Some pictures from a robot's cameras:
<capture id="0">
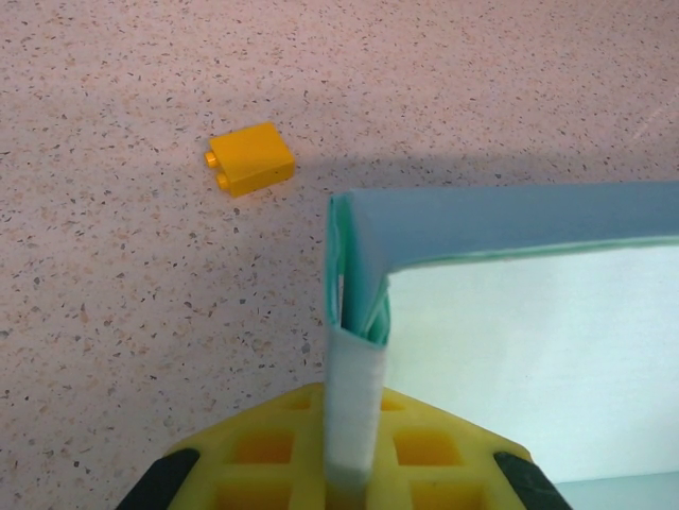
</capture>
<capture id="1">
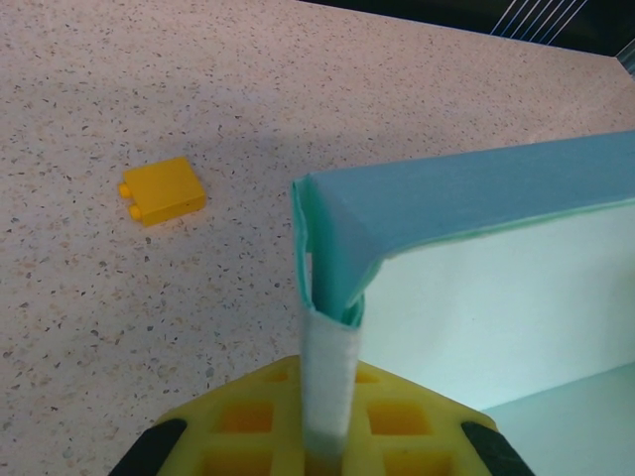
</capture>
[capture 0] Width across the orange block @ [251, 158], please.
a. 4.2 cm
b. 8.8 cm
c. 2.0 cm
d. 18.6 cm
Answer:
a
